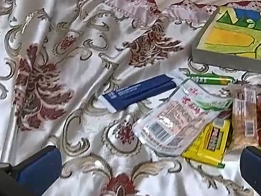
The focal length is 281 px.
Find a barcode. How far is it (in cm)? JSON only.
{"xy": [158, 131], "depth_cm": 40.6}
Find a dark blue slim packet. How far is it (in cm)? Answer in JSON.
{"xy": [138, 92], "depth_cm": 46.5}
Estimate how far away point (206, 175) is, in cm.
33.9
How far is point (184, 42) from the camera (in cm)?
63.2
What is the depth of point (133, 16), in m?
0.702
